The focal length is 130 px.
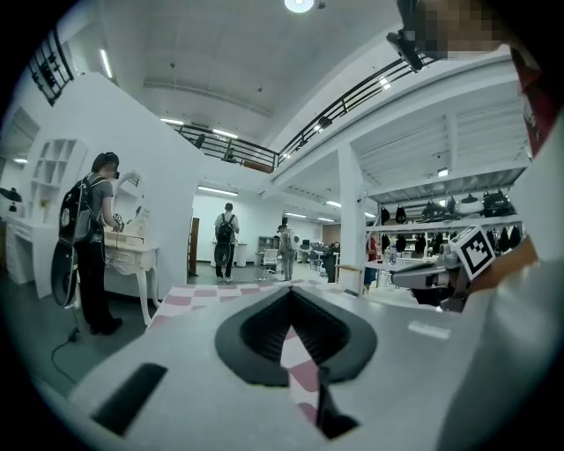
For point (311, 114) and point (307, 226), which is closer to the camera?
point (311, 114)

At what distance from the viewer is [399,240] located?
4.918 feet

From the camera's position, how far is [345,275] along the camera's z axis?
1432mm

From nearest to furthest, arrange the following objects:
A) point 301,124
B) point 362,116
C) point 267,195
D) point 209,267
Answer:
1. point 362,116
2. point 209,267
3. point 267,195
4. point 301,124

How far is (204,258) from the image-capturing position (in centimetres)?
368.9

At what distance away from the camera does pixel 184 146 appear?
1388 mm

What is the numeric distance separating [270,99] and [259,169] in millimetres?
3038

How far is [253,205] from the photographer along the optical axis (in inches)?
181.50

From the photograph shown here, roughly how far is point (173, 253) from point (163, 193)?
2.391 ft

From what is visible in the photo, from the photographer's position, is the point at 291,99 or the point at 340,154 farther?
the point at 291,99

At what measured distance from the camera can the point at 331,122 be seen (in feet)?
8.273

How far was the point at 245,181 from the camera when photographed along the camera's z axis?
11.661 feet

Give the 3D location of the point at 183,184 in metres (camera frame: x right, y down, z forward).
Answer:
(-1.269, -0.479, 1.404)

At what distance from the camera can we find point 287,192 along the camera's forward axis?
13.055ft

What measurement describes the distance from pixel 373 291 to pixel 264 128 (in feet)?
22.838

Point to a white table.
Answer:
[132,251]

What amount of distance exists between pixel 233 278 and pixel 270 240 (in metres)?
2.197

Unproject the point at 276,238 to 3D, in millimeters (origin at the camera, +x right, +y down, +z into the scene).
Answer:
(-315, 583, 4878)
